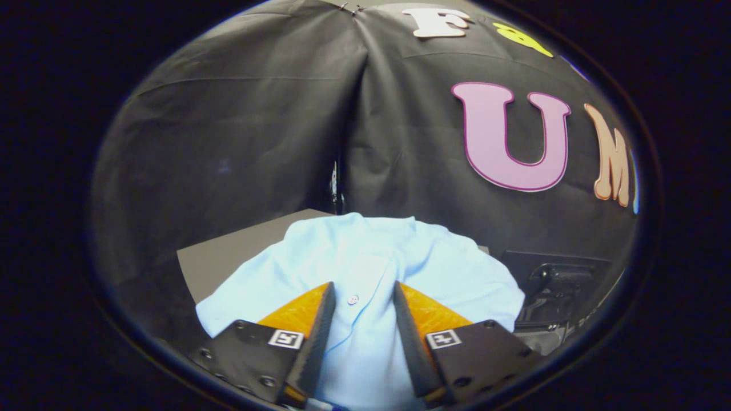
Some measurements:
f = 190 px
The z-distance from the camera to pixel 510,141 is 0.301 metres.
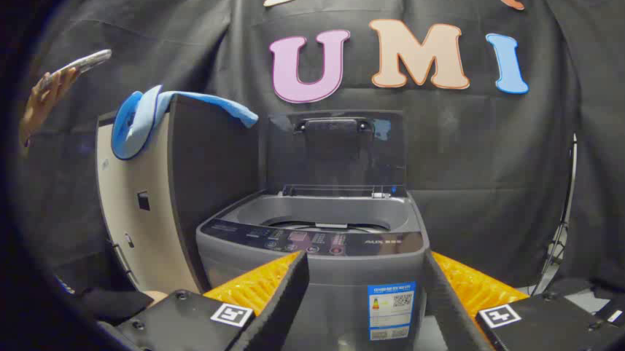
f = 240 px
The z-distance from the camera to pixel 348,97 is 0.713 metres.
